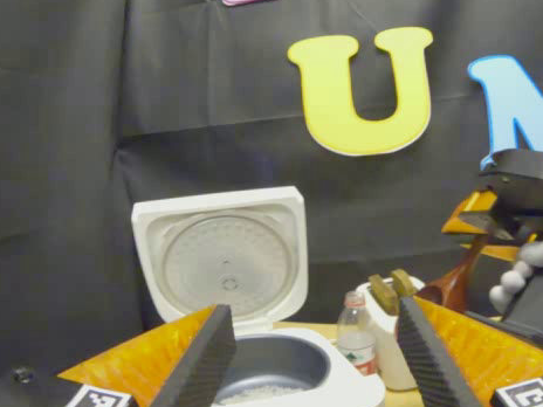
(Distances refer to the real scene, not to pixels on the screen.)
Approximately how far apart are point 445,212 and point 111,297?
2.992ft

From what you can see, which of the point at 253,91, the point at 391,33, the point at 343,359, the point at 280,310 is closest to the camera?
the point at 343,359

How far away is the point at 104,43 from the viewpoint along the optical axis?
93.3 cm

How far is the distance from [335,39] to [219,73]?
330 millimetres

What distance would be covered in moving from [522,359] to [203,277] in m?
0.544

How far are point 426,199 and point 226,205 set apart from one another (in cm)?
52.8

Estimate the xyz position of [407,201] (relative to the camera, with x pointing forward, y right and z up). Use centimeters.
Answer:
(85.5, 32.5, -0.3)

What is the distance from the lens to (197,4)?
94.4 cm

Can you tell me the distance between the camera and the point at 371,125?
2.780ft

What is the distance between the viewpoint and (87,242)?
897 mm

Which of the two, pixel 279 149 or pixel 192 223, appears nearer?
pixel 192 223

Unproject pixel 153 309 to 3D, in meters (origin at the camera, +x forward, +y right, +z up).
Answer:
(1.081, -0.363, -0.382)

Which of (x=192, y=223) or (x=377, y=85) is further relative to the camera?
(x=377, y=85)

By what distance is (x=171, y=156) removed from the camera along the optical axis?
0.999 meters

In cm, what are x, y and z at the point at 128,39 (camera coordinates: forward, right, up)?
(99.9, -46.5, 55.6)

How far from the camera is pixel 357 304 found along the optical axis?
60.4 cm

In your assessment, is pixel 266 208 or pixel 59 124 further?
pixel 59 124

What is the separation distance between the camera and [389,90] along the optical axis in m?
0.832

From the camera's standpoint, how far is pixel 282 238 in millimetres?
593

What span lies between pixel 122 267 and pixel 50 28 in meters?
0.760

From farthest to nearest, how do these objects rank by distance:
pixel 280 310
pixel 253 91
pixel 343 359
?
pixel 253 91, pixel 280 310, pixel 343 359

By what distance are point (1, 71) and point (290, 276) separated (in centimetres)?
78.8

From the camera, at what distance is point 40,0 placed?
0.690 metres
